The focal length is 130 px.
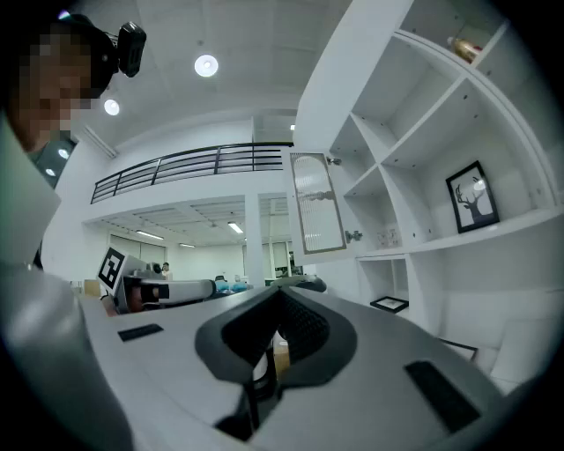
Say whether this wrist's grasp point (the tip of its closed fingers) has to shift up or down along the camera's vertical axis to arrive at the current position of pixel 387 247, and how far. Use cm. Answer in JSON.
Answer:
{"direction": "down", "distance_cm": 5.6}

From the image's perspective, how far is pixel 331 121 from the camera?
1039 millimetres

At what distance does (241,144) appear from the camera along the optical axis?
8.724ft

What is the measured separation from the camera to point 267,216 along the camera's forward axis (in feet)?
10.920

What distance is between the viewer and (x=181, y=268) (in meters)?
4.708

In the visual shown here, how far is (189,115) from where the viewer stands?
101.23 inches

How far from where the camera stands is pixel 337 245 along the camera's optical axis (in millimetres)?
588

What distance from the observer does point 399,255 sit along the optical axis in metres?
0.345

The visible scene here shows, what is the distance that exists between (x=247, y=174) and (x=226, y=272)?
165.57 inches

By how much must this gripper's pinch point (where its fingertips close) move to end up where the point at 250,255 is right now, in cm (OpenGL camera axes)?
(-44.4, -41.5, -175.0)

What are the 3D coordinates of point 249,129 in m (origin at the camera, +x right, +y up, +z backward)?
(-0.846, 2.455, -3.033)

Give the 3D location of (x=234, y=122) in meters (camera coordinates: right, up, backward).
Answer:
(-1.296, 2.736, -3.049)

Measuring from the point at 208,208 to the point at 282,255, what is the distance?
3510 millimetres

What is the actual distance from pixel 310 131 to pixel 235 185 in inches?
56.10

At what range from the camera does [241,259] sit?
16.764 ft

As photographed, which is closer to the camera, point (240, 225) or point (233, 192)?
point (233, 192)

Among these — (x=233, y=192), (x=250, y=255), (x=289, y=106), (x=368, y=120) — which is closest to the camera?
(x=368, y=120)

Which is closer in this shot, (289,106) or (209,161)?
(209,161)

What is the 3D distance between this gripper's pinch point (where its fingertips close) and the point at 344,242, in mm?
574

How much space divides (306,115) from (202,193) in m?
2.086

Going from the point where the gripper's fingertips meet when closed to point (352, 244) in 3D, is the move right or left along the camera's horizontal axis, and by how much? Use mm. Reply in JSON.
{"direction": "right", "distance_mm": 343}

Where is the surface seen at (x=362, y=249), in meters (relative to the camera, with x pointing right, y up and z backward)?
(0.396, -0.134, -0.591)

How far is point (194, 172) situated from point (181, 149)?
1.169 meters

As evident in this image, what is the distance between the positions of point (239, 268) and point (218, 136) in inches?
179.26

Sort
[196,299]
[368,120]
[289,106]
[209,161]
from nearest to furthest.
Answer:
[196,299]
[368,120]
[209,161]
[289,106]

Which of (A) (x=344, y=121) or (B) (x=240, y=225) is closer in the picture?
(A) (x=344, y=121)

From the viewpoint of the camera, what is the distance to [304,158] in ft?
2.319
